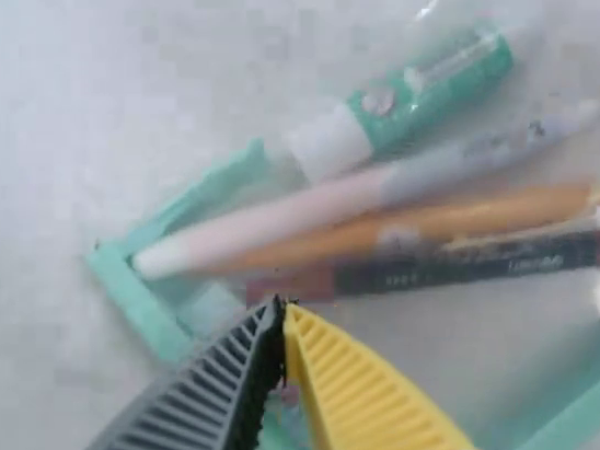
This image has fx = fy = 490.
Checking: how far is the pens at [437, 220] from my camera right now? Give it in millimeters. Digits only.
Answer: 157
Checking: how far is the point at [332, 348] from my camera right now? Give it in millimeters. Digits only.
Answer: 113
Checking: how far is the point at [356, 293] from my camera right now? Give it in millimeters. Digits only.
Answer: 156
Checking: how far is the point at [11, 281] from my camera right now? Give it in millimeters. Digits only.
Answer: 183
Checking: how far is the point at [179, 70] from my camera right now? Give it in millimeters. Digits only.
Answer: 187
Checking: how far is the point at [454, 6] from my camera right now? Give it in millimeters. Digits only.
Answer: 178
